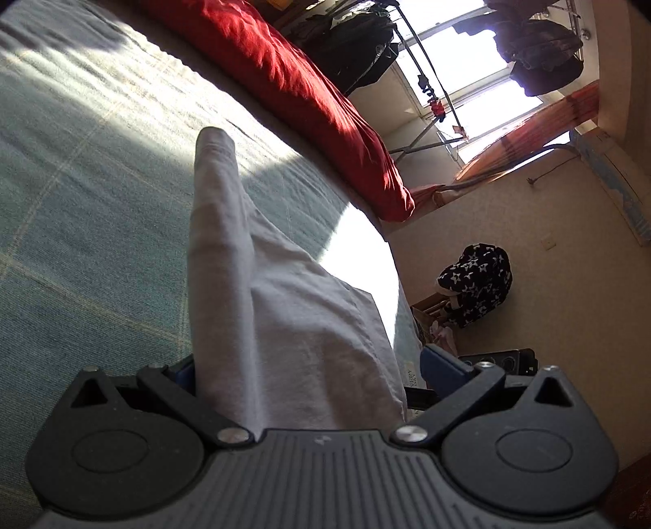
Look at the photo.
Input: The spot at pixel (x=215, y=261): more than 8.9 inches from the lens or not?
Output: no
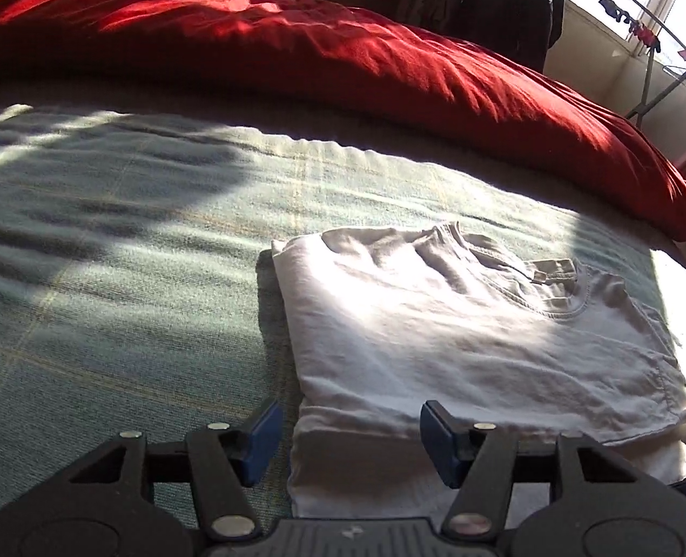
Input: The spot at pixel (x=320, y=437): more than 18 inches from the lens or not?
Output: no
